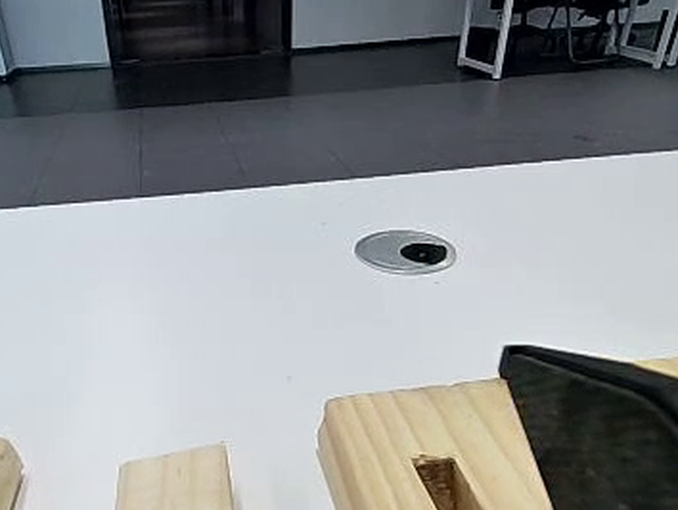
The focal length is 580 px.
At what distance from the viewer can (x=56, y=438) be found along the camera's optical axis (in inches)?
8.34

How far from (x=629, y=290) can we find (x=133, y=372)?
0.27 m

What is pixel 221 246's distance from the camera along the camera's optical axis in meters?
0.39

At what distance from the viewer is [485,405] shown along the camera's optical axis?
20.6 cm

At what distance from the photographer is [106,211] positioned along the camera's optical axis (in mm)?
435

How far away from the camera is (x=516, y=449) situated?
18.7cm

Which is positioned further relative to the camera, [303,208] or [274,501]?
[303,208]

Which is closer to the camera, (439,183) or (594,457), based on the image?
(594,457)

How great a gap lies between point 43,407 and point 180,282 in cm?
12.3

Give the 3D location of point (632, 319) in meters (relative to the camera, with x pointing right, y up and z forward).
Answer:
(0.148, -0.035, 0.319)

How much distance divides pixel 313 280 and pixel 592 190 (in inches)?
10.27

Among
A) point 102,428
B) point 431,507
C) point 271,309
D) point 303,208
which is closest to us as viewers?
point 431,507

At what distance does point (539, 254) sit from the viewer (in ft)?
1.27

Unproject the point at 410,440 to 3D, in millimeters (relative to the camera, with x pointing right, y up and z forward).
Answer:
(24, -61, 188)

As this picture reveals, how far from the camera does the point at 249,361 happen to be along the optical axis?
26.8cm

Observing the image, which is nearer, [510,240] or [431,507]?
[431,507]

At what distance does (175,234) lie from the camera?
400mm

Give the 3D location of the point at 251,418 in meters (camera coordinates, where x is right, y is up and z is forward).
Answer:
(-0.036, -0.067, 0.230)

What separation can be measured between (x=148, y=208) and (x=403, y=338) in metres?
0.25

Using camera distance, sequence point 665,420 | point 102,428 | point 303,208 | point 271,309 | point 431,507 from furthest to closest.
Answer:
point 303,208, point 271,309, point 102,428, point 431,507, point 665,420

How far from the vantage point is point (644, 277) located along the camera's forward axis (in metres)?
0.36

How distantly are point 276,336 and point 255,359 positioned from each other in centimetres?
2.2

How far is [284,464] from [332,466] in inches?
0.86
